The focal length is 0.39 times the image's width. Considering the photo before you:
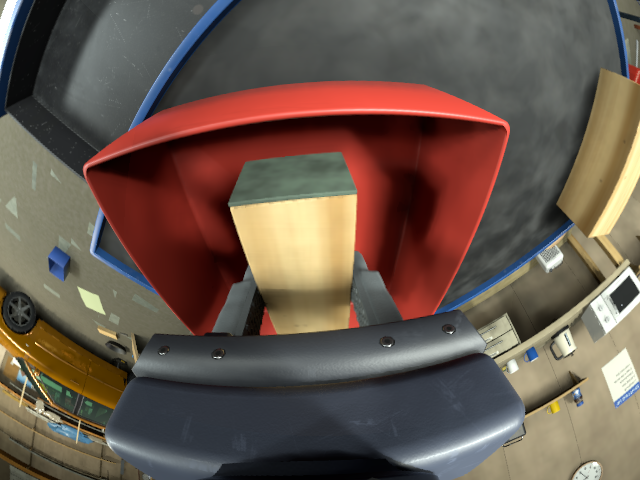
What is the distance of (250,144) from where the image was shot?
16.7cm

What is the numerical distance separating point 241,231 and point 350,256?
0.051 meters

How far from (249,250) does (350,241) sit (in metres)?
0.045

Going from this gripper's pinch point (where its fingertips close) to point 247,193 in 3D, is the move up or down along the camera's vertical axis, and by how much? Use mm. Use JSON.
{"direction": "up", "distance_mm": 37}

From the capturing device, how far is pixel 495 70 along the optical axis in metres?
0.131

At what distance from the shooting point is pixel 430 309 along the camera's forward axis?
0.609ft

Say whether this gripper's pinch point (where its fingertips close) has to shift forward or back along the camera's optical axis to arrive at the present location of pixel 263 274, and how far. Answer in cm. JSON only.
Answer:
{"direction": "back", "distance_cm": 4.3}

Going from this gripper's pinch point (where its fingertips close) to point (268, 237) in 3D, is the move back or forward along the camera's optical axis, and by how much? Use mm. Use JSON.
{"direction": "back", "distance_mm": 59}

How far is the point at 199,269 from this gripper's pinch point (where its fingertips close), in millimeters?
107

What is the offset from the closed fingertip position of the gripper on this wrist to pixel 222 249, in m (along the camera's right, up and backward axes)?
(-0.087, 0.009, -0.071)

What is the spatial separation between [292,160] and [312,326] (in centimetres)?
10.4

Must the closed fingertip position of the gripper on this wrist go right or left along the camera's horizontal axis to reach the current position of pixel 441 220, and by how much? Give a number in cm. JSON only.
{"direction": "right", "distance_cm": 9.4}

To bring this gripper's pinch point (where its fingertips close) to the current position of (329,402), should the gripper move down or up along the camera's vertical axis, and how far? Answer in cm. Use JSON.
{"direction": "down", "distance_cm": 1.9}

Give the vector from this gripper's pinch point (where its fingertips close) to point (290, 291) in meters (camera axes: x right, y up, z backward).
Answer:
(-0.007, -0.009, 0.033)

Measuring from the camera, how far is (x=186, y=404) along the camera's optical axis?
47 millimetres

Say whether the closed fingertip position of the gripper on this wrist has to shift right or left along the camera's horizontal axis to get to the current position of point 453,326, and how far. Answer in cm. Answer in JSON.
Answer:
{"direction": "right", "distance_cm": 5.1}

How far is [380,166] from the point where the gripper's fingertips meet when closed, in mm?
99

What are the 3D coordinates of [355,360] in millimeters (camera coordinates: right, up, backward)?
(10, -33, -62)

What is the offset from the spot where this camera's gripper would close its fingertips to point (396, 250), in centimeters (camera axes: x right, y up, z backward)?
(9.0, 0.8, -9.2)

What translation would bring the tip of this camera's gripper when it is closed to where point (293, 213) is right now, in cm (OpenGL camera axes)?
(-0.1, 2.9, 6.6)
